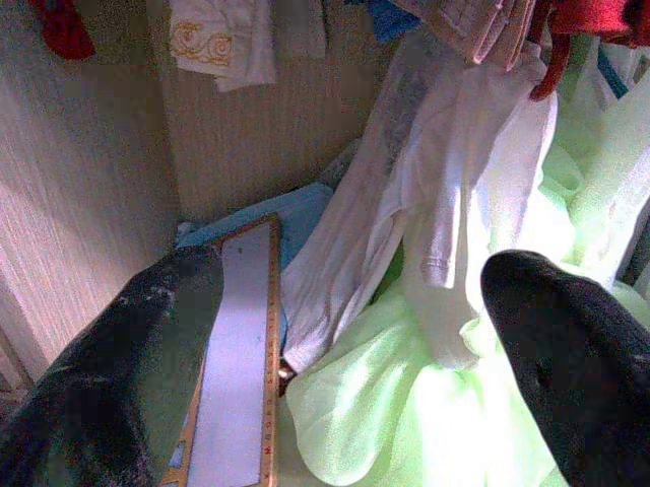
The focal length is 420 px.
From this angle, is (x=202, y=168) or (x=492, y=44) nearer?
(x=492, y=44)

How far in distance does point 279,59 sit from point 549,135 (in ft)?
1.41

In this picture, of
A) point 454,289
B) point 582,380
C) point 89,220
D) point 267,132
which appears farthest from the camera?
point 267,132

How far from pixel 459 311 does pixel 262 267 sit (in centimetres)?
35.6

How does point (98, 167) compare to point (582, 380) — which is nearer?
point (582, 380)

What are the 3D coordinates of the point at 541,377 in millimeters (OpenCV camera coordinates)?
(40, 25, 77)

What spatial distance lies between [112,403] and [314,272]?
1.515 feet

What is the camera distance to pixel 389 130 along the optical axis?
40.6 cm

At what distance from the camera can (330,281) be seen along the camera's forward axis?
1.572ft

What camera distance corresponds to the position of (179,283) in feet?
0.25

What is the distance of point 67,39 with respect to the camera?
37.2 cm

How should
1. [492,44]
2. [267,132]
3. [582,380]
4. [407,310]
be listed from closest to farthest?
[582,380]
[492,44]
[407,310]
[267,132]

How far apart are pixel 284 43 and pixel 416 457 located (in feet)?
1.59

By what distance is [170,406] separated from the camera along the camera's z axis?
0.231 ft

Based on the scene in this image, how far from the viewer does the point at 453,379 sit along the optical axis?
0.30 metres

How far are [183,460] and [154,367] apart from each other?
436mm

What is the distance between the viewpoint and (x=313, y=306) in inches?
19.31

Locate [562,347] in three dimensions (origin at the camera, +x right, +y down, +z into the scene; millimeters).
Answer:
(39, 18, 69)

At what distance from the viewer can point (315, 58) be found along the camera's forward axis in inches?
21.39

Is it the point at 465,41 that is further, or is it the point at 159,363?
the point at 465,41

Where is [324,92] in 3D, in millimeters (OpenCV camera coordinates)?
(-5, -208, 574)

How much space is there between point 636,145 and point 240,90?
475mm

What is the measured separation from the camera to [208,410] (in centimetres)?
45.5
